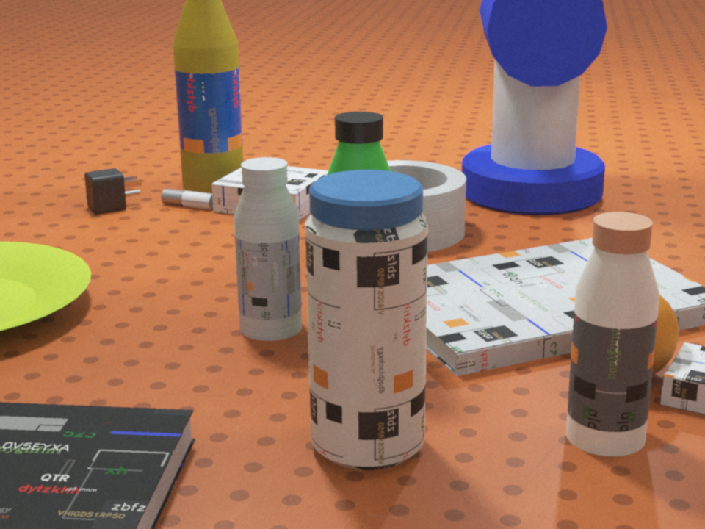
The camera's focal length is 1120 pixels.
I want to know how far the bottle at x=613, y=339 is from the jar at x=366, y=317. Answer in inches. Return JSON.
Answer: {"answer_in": 5.2}
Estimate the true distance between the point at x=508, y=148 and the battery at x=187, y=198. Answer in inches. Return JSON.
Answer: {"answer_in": 11.6}
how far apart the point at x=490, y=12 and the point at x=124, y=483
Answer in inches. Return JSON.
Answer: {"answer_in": 21.9}
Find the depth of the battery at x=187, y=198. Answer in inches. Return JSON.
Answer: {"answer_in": 39.9}
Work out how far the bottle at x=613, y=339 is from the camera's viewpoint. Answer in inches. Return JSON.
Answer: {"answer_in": 22.9}
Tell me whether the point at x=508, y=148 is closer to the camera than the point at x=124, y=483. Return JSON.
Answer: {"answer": false}
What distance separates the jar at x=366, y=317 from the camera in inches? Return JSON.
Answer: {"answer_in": 22.0}
